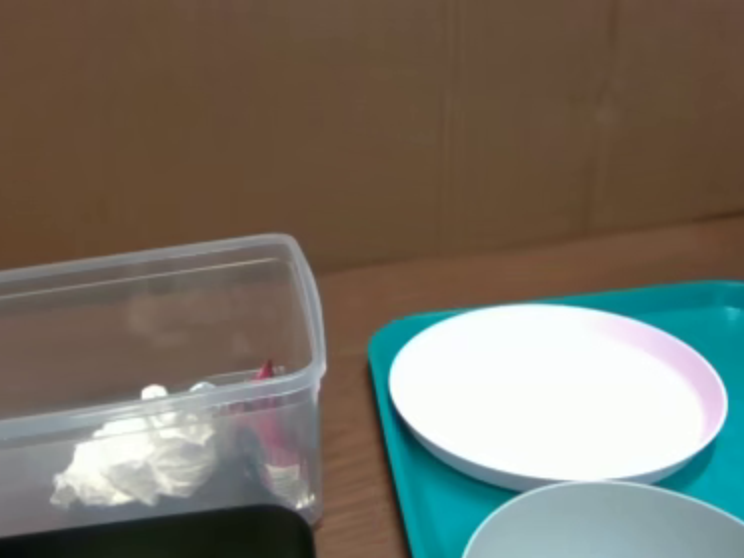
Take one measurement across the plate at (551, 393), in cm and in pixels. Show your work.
True size ≈ 18.0 cm
Edge pixels: (395, 405), (723, 384)
Size in pixels = √((723 - 395)² + (405 - 384)²) = 329 px
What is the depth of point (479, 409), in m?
0.391
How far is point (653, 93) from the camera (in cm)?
55.8
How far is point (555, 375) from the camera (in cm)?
41.3
